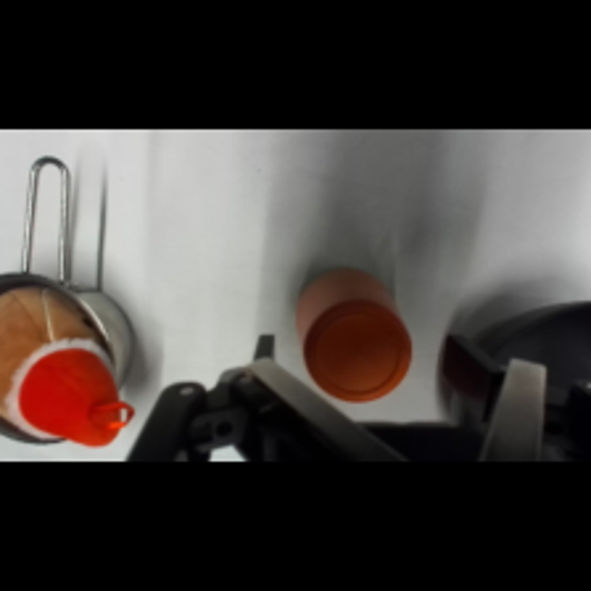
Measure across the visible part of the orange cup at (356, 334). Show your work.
Actual span ≈ 5.4 cm
Opposite edges: (305, 357), (397, 316)
Span in pixels = sqrt((397 - 305)^2 + (357 - 316)^2) = 101 px
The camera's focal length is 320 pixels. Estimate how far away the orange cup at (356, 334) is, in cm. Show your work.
Distance = focal length * actual span / span in pixels = 320 * 5.4 / 101 = 17.1 cm
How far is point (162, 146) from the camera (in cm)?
25.4
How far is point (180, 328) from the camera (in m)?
0.275
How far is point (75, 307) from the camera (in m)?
0.228
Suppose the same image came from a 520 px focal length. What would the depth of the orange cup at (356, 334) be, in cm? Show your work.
Distance = focal length * actual span / span in pixels = 520 * 5.4 / 101 = 27.8 cm
